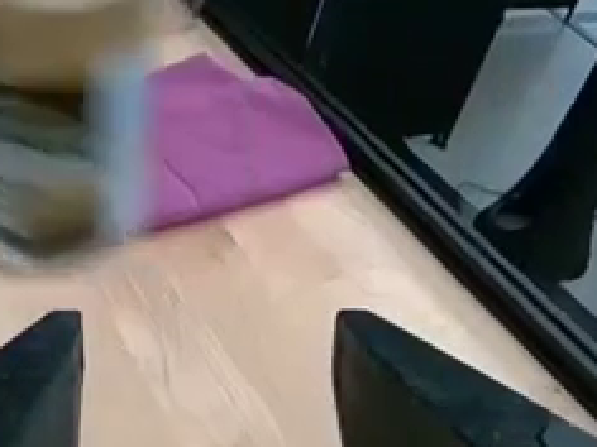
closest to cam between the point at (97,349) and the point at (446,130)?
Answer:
the point at (97,349)
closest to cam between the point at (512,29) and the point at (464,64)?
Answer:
the point at (464,64)
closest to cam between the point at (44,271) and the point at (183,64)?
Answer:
the point at (44,271)
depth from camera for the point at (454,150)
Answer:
about 2.3 meters
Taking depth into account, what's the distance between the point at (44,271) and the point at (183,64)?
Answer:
about 0.2 meters
